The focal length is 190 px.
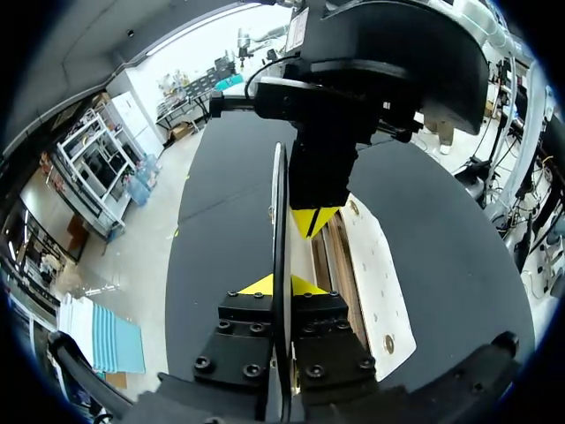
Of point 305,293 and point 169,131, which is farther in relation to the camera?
point 169,131

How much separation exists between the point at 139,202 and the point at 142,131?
2.212 m

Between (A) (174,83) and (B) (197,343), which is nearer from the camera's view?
(B) (197,343)

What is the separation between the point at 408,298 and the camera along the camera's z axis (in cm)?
20.7

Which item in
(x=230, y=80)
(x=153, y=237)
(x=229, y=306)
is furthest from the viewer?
(x=153, y=237)

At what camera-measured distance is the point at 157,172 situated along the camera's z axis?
3.067m

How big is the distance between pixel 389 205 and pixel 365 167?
4.82 inches

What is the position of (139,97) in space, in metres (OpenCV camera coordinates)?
(-3.621, -2.872, 3.046)

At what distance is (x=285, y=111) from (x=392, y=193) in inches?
13.03

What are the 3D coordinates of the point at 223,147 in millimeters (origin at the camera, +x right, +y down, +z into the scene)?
(-236, -252, 702)

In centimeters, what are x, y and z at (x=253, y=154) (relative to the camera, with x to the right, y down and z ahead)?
(-9.2, -18.3, 58.6)

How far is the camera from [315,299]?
0.273ft

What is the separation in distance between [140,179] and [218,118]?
8.055 ft

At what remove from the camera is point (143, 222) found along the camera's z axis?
2189 mm

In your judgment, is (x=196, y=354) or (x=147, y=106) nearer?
(x=196, y=354)

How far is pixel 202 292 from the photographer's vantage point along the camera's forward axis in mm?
316

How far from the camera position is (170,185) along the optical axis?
2.552m

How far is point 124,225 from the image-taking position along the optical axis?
2306 millimetres

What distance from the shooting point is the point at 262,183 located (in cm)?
47.2

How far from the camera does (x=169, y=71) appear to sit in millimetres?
3305

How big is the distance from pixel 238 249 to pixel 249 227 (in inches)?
2.11

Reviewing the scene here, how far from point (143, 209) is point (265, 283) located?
10.602 feet

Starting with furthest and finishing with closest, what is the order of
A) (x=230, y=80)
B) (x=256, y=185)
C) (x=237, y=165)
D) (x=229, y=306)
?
(x=230, y=80)
(x=237, y=165)
(x=256, y=185)
(x=229, y=306)
